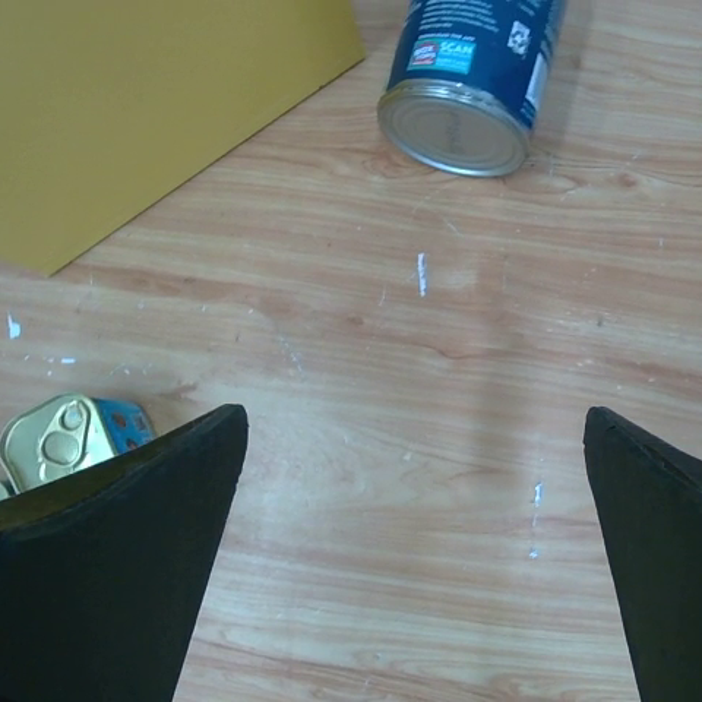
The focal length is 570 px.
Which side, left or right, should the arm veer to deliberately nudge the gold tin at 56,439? Left.
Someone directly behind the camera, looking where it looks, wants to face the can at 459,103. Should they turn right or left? Right.
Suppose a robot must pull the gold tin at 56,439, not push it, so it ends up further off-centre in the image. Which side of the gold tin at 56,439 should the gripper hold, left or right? Left.
